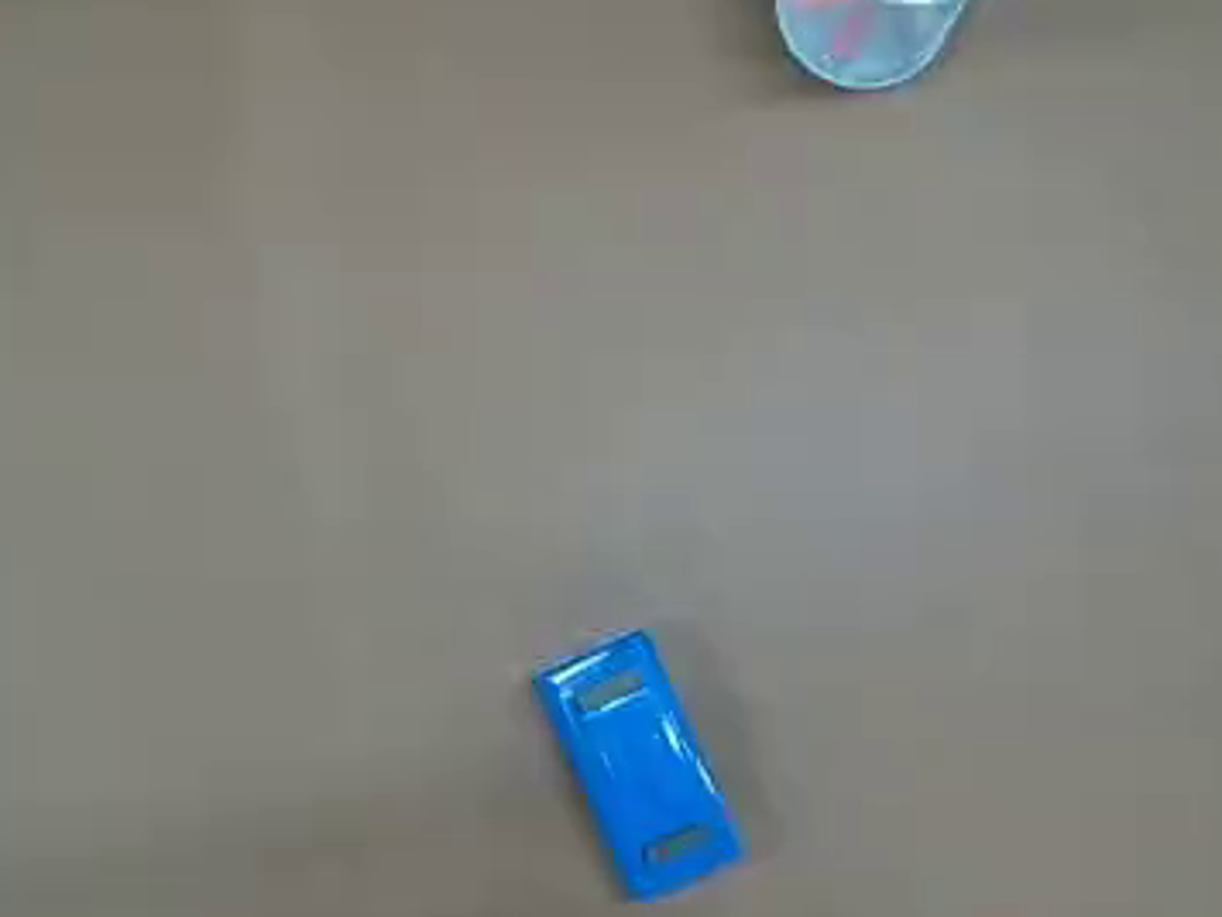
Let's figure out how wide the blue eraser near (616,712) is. 52 mm.
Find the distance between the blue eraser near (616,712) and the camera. 564 mm.
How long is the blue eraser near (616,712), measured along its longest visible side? 110 mm.
